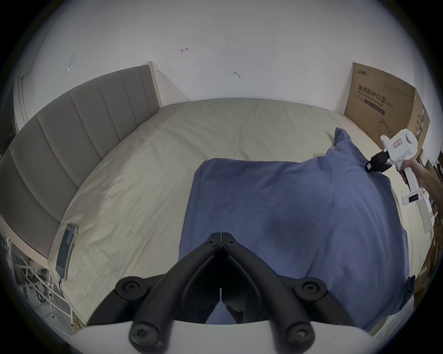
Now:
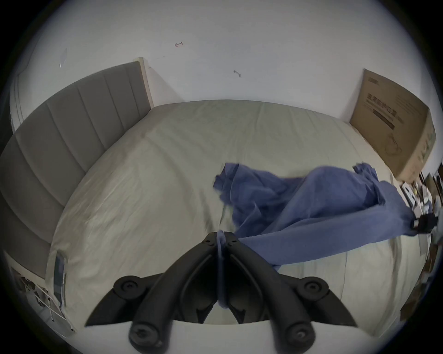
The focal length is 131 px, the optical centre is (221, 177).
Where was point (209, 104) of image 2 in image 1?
[213, 101]
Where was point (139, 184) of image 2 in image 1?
[158, 157]
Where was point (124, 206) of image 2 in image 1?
[144, 174]
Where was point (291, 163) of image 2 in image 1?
[285, 140]
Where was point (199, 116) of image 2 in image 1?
[206, 110]
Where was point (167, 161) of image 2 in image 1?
[182, 141]
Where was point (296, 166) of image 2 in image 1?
[289, 141]
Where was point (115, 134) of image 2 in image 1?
[129, 127]
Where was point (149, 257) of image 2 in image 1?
[167, 205]
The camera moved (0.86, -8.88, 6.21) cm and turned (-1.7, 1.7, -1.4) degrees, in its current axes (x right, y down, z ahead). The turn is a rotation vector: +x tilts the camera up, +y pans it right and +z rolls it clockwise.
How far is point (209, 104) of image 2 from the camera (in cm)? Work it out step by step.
In image 1: (213, 101)
Lens distortion: too large to triangulate
Estimated depth ≈ 65.4 cm
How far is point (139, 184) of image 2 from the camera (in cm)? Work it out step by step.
In image 1: (158, 157)
Lens distortion: too large to triangulate
Estimated depth ≈ 28.1 cm
